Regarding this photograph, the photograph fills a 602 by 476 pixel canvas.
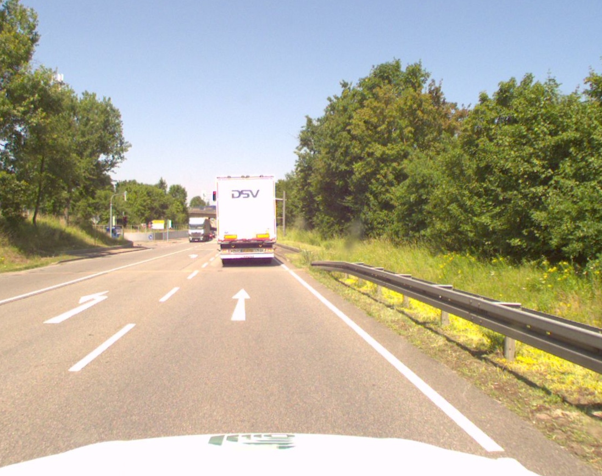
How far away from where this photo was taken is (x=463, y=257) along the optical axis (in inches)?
658

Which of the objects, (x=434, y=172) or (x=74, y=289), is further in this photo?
(x=434, y=172)

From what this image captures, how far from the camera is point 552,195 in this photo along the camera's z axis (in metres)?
11.6

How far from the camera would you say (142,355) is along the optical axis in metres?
6.51

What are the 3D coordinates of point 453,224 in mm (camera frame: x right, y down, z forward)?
(4752, -426, 17551)

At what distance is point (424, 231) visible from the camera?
21.1 m

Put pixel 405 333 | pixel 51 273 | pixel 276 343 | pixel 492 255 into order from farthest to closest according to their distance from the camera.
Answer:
pixel 51 273 → pixel 492 255 → pixel 405 333 → pixel 276 343

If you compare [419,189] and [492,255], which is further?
[419,189]

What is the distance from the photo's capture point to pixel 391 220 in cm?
2762

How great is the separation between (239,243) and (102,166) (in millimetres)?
24889

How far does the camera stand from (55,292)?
13.2 m

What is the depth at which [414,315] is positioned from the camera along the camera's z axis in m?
9.30

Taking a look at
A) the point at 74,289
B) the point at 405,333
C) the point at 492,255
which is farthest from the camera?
the point at 492,255

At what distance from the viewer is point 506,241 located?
13978 millimetres

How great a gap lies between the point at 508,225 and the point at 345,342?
8.54m

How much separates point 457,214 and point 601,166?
19.6 feet

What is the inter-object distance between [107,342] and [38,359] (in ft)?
3.62

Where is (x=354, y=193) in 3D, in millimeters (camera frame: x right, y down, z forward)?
(3388, -2973, 36248)

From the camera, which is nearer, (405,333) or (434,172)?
(405,333)

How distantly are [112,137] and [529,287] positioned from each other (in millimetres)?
43562

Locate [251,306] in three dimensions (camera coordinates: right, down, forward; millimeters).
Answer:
(-1047, 1378, 10739)

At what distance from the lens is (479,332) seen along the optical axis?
271 inches

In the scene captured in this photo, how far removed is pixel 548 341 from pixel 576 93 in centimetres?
1018
